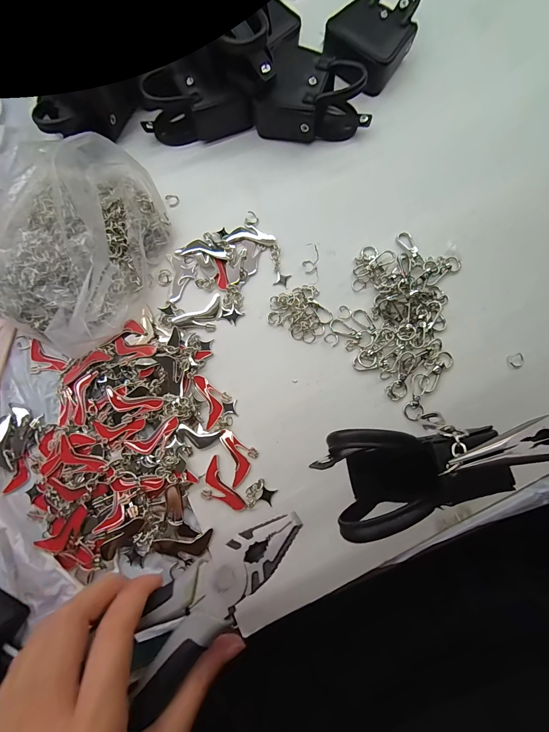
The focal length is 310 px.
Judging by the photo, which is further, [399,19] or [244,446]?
[399,19]

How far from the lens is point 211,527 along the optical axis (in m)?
0.249

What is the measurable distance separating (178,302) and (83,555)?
0.219 m

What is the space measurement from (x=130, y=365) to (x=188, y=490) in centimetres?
11.8

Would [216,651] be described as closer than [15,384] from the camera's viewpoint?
Yes

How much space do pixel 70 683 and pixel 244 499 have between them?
136mm

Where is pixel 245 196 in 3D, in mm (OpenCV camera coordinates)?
(-28, -169, 312)

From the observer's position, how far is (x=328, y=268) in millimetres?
291

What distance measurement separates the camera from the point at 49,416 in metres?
0.270

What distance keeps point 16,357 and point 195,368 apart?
0.541 feet

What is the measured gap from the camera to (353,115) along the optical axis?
0.316 m

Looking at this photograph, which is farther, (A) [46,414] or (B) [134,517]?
(A) [46,414]

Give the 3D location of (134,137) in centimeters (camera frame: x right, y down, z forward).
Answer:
(-14.2, -23.1, 31.6)

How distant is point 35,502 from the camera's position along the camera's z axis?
0.255 meters

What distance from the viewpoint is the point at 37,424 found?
268 millimetres

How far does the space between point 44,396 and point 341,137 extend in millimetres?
378

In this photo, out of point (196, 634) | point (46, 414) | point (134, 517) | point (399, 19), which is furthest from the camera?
point (399, 19)

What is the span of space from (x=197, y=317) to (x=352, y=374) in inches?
5.74

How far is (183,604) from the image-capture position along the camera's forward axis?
0.564 feet

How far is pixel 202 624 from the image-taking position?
0.538 ft

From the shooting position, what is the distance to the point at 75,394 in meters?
0.269

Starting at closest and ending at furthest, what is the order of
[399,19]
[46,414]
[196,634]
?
[196,634] < [46,414] < [399,19]

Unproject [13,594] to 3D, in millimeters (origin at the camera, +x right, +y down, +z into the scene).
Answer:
(-203, 178, 243)
